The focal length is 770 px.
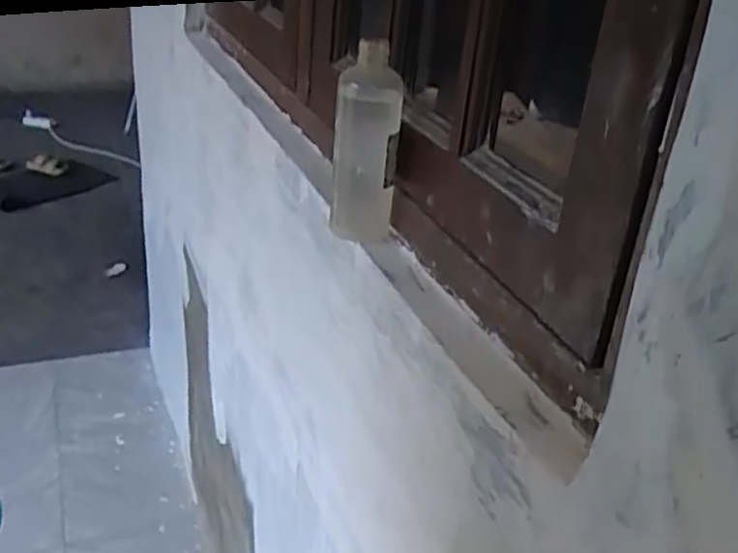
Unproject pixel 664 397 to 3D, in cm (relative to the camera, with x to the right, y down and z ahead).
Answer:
(12.0, 4.9, 31.4)

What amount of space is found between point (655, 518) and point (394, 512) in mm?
323

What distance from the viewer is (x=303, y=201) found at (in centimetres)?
72.6

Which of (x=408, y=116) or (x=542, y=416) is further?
(x=408, y=116)

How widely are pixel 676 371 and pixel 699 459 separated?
0.035m

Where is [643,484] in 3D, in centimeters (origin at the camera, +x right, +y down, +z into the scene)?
(11.8, 8.9, 33.1)

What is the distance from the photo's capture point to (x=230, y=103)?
945 mm

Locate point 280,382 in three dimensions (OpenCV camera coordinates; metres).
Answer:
(-0.101, 0.121, 0.883)

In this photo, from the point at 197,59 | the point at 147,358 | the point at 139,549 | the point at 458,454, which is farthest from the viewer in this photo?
the point at 147,358

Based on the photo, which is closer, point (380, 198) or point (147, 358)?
point (380, 198)

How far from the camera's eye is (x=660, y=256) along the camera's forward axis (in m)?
0.307

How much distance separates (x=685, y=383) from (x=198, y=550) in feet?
5.587

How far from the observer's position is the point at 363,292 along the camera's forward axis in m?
0.608

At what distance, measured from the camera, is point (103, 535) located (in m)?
1.776

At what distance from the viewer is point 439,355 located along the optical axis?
0.496 m

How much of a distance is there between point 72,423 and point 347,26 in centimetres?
173.6

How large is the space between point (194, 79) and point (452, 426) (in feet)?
2.611

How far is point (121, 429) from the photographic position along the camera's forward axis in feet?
6.733

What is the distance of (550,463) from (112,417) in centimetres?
188.7

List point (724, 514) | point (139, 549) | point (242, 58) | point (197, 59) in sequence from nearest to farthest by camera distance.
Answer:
point (724, 514), point (242, 58), point (197, 59), point (139, 549)

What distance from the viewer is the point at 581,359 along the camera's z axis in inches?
16.39

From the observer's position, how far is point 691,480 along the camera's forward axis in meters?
0.305

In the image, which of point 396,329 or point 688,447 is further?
point 396,329
